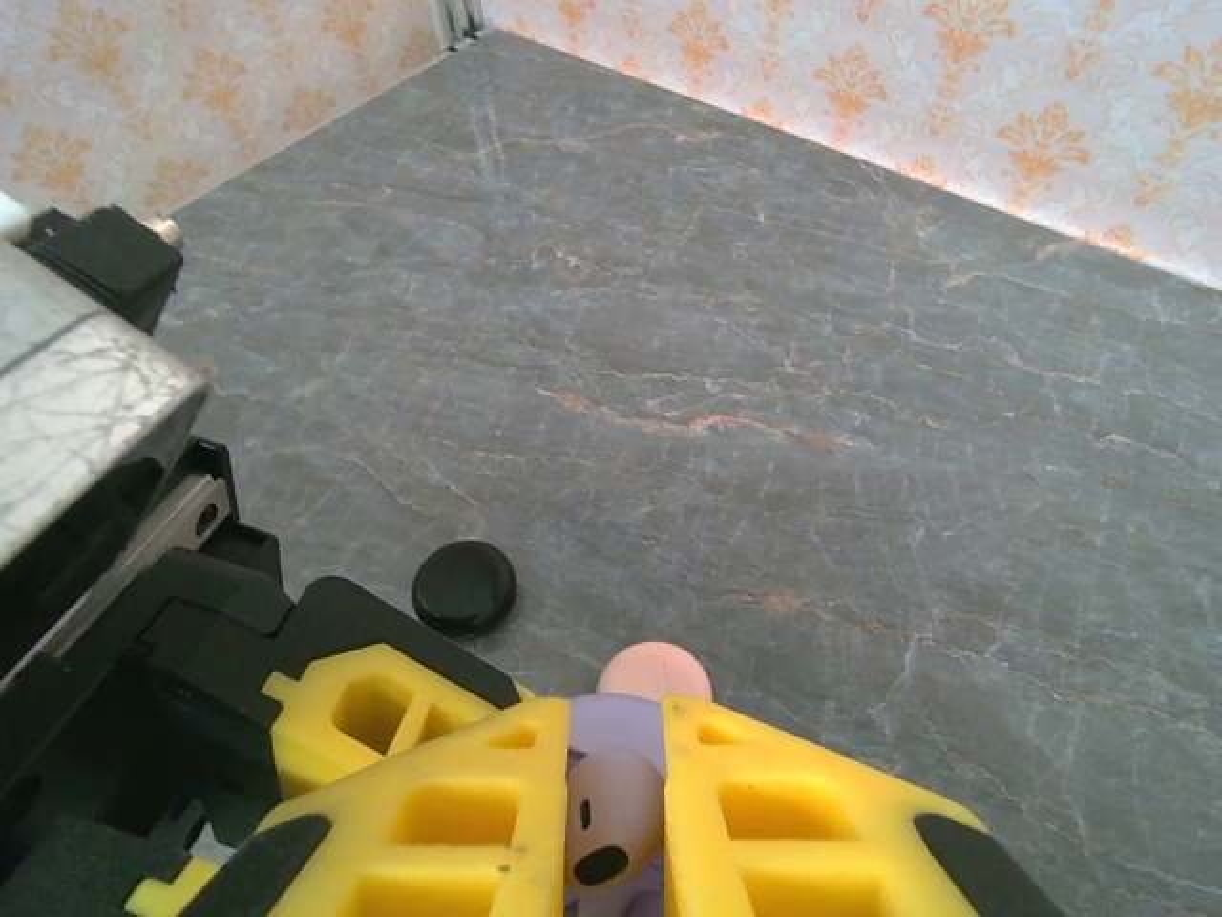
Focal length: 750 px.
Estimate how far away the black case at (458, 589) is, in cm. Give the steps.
Actual size: about 4.8 cm
Endpoints: (413, 589), (516, 589)
Apparent size = 516 - 413 = 103 px
Depth = focal length * actual size / apparent size = 750 * 4.8 / 103 = 35.0 cm
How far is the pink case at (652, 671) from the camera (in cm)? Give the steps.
Actual size: about 4.4 cm
Endpoints: (602, 671), (705, 671)
Apparent size = 705 - 602 = 103 px
Depth = focal length * actual size / apparent size = 750 * 4.4 / 103 = 32.0 cm
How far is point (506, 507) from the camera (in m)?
0.394
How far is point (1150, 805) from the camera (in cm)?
29.2
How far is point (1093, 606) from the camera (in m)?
0.342
